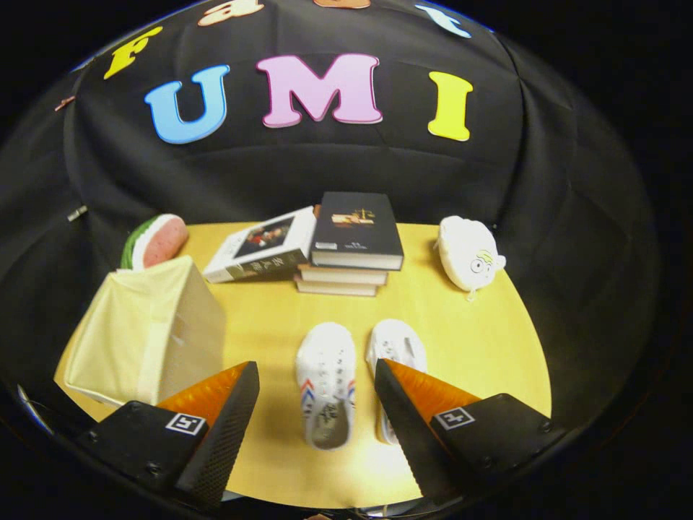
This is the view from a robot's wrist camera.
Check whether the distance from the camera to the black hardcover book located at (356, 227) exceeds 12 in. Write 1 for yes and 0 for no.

1

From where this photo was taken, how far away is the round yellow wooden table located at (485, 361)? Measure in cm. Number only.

34.5

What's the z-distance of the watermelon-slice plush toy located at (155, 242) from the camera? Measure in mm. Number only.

481

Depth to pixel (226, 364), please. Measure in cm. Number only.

34.4

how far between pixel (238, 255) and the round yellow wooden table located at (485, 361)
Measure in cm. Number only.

56.2

